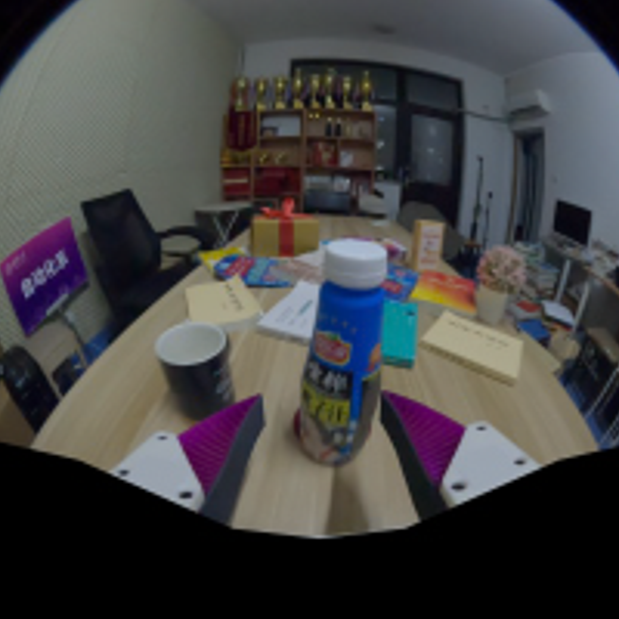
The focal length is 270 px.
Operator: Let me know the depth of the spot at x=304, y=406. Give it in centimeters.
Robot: approximately 21.8 centimeters
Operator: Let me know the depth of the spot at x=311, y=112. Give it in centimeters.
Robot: approximately 259.0 centimeters
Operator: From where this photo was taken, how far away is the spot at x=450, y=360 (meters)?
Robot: approximately 0.399 meters
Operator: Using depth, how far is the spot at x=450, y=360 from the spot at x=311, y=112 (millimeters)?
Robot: approximately 3264 millimeters
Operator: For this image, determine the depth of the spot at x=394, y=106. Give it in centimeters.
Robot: approximately 260.0 centimeters
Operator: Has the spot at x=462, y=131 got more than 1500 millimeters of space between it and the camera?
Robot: yes
